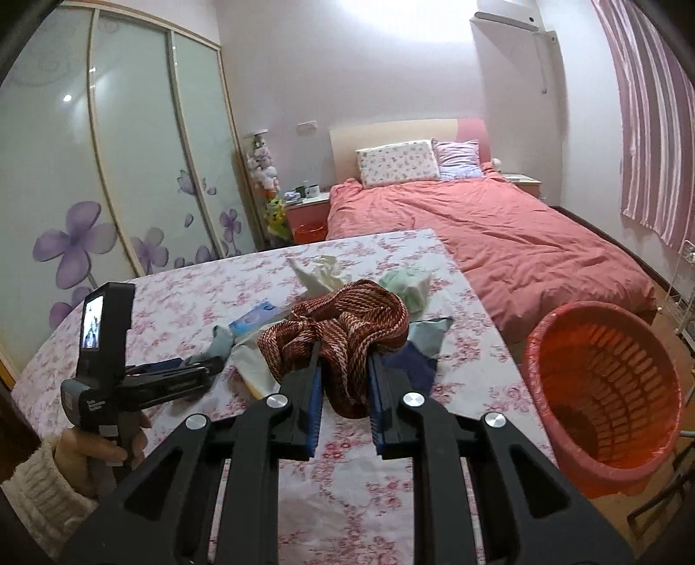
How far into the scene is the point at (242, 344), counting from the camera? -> Approx. 0.284 m
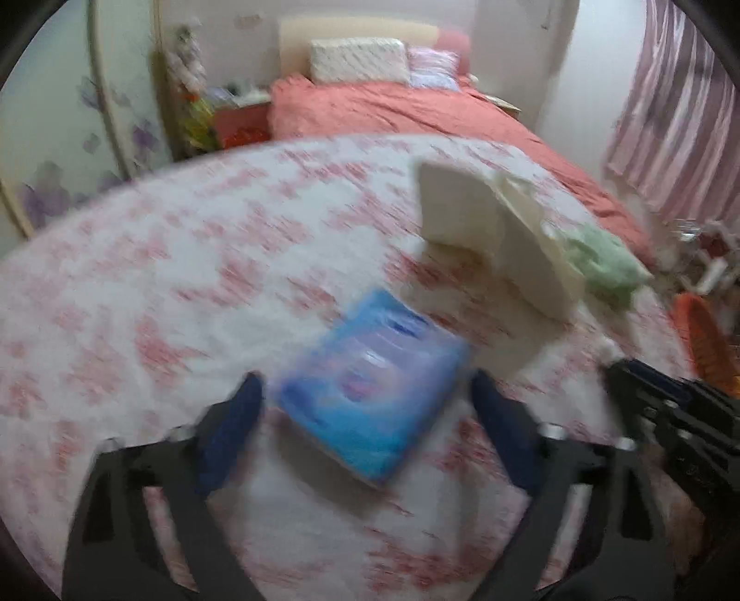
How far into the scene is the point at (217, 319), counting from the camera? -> Approx. 0.137 m
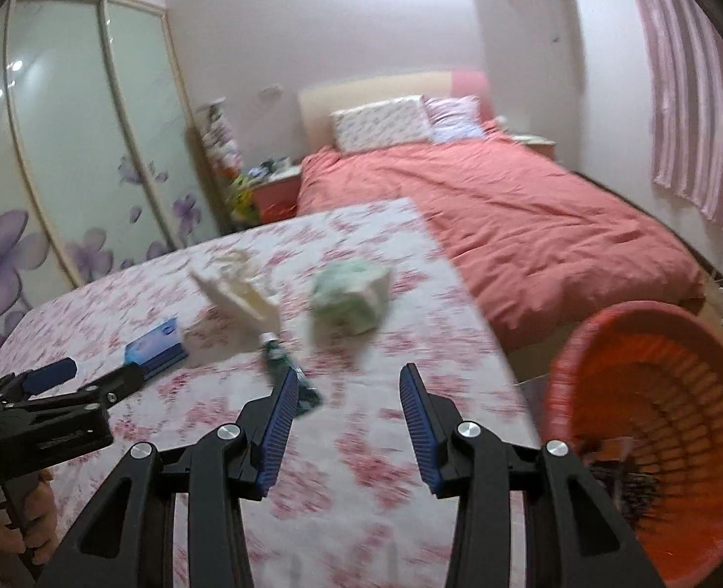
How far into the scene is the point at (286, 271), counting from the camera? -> Approx. 0.344 m
